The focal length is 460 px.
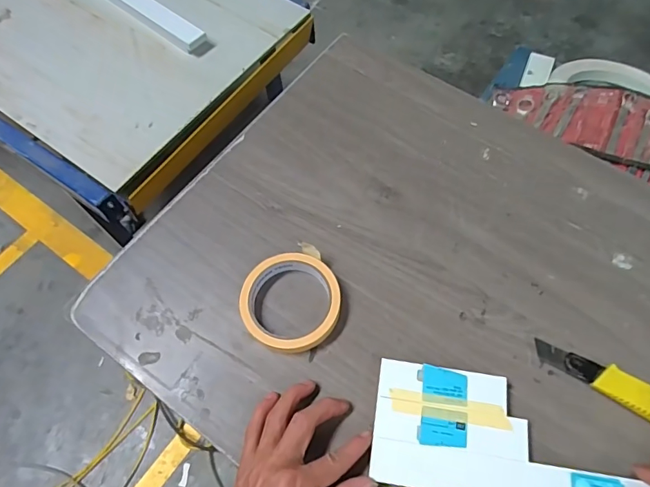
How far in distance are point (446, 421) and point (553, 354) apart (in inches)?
4.92

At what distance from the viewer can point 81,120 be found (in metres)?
0.967

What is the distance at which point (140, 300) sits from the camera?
479 millimetres

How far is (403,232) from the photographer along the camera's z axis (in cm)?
50.5

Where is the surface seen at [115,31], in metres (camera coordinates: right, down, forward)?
(-0.479, -0.486, 1.068)

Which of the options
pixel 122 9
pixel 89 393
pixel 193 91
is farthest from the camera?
pixel 89 393

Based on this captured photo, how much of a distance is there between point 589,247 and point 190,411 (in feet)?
1.446

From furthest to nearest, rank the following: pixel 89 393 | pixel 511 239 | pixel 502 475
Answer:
1. pixel 89 393
2. pixel 511 239
3. pixel 502 475

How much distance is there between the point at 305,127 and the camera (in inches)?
22.06

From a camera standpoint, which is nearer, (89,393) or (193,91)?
(193,91)

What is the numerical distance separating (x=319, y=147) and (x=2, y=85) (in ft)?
2.954

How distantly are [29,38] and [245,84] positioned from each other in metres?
0.538

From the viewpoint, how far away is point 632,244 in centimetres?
48.9

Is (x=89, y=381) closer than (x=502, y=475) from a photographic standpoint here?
No

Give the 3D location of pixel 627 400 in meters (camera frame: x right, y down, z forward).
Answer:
(0.270, 0.140, 0.404)

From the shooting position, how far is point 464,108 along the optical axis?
56.9 cm

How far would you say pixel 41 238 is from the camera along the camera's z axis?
5.165 ft

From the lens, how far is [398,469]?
0.386 meters

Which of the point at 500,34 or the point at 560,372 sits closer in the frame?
the point at 560,372

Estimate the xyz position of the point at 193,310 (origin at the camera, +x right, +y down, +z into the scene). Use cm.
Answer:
(-13.3, 6.8, 47.3)

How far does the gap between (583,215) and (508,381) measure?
0.689 feet

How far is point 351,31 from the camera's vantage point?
192.5 cm

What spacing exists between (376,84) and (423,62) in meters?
1.380
